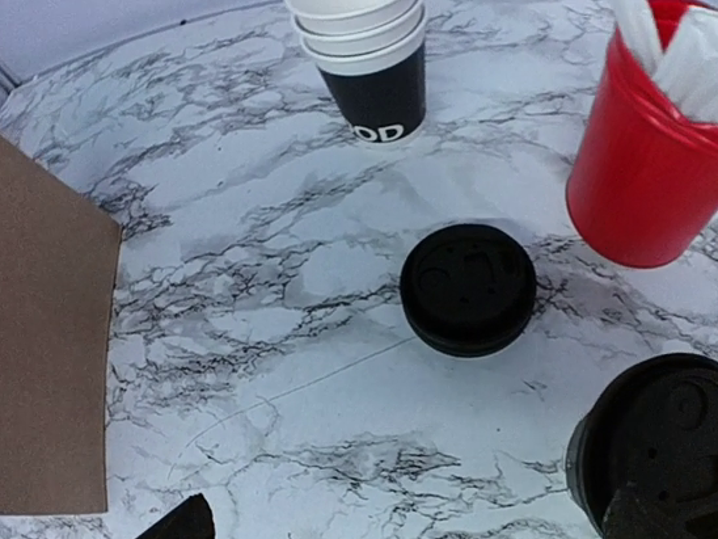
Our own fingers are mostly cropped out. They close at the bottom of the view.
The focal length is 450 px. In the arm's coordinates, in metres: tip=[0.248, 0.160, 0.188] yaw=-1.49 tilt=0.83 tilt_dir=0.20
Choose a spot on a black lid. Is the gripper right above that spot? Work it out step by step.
Black lid: pixel (467, 282)
Spot straight below the gripper: (447, 488)
Gap right in the picture ≈ 0.018 m
Gap up in the picture ≈ 0.123 m
Picture right, in the arm's axes = (cos(yaw), sin(yaw)) = (cos(-1.49), sin(-1.49)) = (0.081, -0.997)
Picture up, in the arm's axes = (-sin(yaw), cos(yaw)) = (0.997, 0.081)
Move = gap right · picture right + gap up · picture up = 0.018 · (0.081, -0.997) + 0.123 · (0.997, 0.081) = (0.124, -0.008) m
Target = tip + move = (0.248, 0.160) + (0.124, -0.008) = (0.372, 0.152) m
Length of the move = √(0.124² + (-0.008)²) = 0.124 m
Lined up (within 0.02 m)? 0.124 ≥ 0.02, so no
